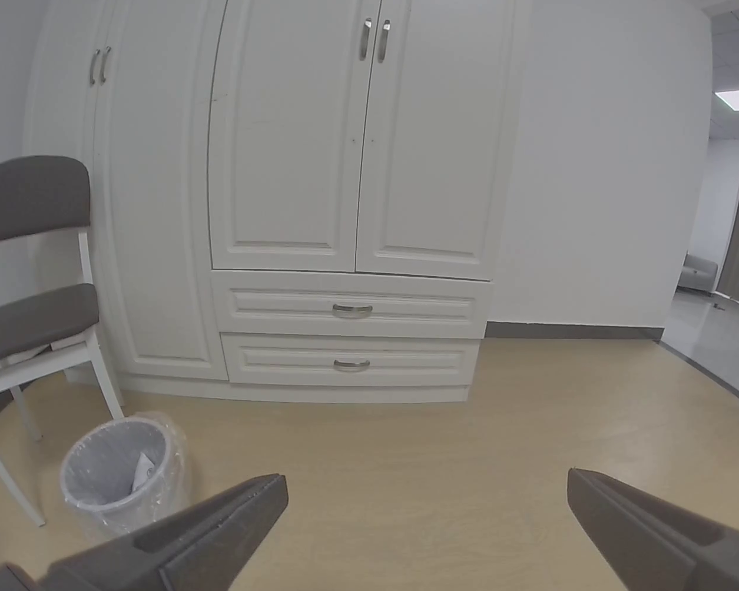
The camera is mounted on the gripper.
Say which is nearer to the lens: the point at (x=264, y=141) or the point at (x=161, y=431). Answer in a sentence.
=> Weighing the point at (x=264, y=141) against the point at (x=161, y=431) for camera distance, the nearer is the point at (x=161, y=431).
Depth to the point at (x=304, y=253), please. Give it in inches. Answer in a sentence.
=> From the lens, the point at (x=304, y=253) is about 32.1 inches away.
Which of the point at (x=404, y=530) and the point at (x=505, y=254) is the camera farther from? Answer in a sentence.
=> Between the point at (x=404, y=530) and the point at (x=505, y=254), the object deeper in the scene is the point at (x=505, y=254).
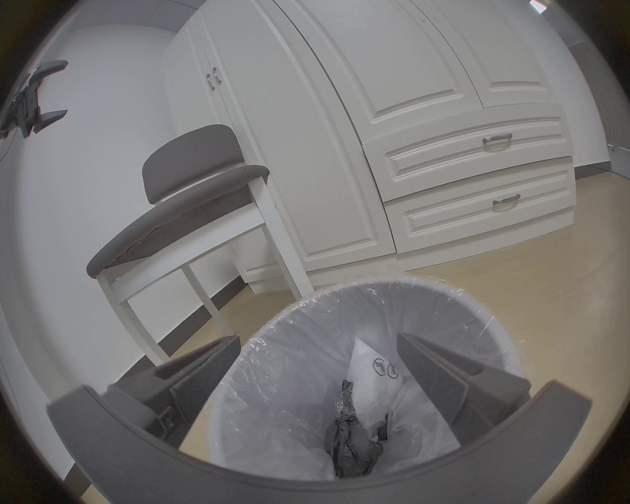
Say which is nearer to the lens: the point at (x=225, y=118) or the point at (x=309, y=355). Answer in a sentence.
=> Weighing the point at (x=225, y=118) against the point at (x=309, y=355) for camera distance, the nearer is the point at (x=309, y=355).
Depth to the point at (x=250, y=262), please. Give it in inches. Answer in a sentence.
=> From the lens, the point at (x=250, y=262) is about 32.9 inches away.
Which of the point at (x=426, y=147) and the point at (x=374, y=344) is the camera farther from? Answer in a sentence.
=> Between the point at (x=426, y=147) and the point at (x=374, y=344), the object deeper in the scene is the point at (x=426, y=147).
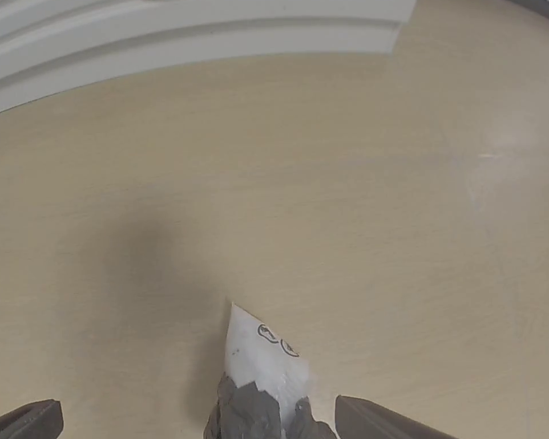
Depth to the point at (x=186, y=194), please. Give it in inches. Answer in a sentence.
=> From the lens, the point at (x=186, y=194) is about 14.9 inches away.
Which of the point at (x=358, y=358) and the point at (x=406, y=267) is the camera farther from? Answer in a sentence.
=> Between the point at (x=358, y=358) and the point at (x=406, y=267), the object deeper in the scene is the point at (x=406, y=267).
